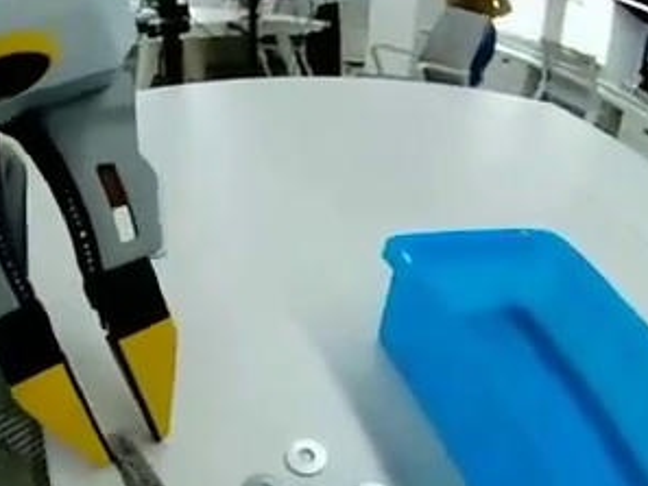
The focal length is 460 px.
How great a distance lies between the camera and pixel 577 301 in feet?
0.741

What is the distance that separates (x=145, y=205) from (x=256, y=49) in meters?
2.073

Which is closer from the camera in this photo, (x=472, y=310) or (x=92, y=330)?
(x=92, y=330)

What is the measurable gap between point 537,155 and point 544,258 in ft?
1.298

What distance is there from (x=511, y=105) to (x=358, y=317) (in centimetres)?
81.0

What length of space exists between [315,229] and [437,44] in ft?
7.554

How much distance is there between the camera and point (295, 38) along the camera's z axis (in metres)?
2.130

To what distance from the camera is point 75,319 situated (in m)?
0.206

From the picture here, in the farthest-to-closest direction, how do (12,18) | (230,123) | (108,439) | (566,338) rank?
(230,123) > (566,338) > (108,439) > (12,18)

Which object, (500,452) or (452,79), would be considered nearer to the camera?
(500,452)

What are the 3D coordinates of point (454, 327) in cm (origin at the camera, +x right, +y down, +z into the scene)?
(4.9, 2.9, 16.5)

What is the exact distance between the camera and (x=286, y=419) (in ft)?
0.578

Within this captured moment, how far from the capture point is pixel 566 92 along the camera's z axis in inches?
95.05

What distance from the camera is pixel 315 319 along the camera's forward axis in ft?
0.759

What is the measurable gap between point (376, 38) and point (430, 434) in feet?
13.116

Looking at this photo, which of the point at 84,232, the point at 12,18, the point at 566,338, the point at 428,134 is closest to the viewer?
the point at 12,18

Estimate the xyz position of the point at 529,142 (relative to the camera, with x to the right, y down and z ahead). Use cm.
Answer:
(30.4, -16.1, 62.7)

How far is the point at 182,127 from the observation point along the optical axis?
0.470m

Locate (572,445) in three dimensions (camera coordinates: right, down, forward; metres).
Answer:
(0.124, 0.085, 0.182)

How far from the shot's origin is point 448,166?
0.458 meters

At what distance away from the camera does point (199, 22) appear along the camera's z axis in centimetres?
184.8

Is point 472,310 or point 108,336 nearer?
point 108,336

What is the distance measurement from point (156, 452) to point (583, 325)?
0.727 feet
